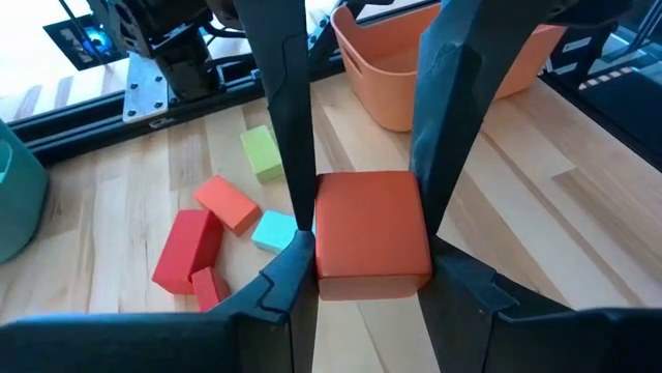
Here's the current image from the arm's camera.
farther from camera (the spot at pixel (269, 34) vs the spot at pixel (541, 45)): the spot at pixel (541, 45)
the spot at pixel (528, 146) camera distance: 309 millimeters
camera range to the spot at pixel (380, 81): 284 millimeters
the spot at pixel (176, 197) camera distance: 320 millimeters
